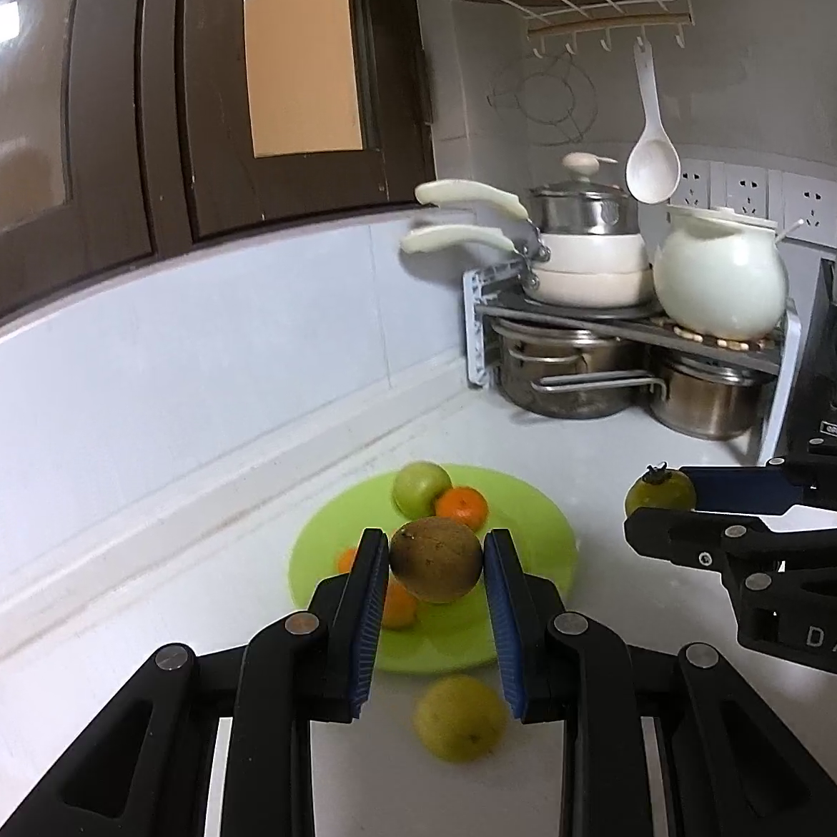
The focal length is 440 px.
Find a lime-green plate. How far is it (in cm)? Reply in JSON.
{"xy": [449, 636], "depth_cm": 26.9}
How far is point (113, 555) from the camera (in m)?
0.312
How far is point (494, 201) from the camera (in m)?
0.443
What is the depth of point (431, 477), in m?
0.369
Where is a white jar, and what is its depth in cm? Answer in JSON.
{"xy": [720, 271], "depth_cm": 33.4}
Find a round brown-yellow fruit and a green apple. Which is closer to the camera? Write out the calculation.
Round brown-yellow fruit: at (434, 555), depth ~ 11.6 cm
Green apple: at (422, 481), depth ~ 36.6 cm
Depths: 11.6 < 36.6
Closer to the camera: round brown-yellow fruit
